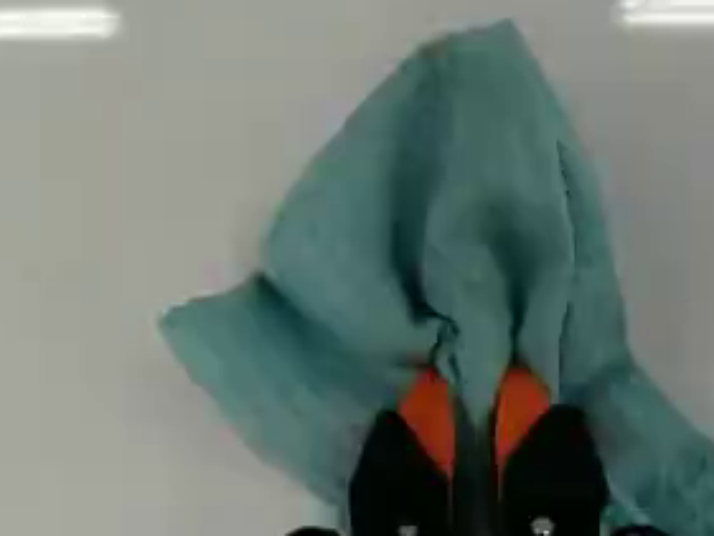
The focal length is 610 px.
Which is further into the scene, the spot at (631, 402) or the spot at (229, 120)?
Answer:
spot at (229, 120)
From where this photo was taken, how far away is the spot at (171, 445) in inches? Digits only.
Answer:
8.7
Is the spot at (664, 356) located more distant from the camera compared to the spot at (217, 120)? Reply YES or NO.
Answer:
NO
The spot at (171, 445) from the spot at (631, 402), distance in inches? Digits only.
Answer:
6.0
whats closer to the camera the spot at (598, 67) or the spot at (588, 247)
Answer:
spot at (588, 247)
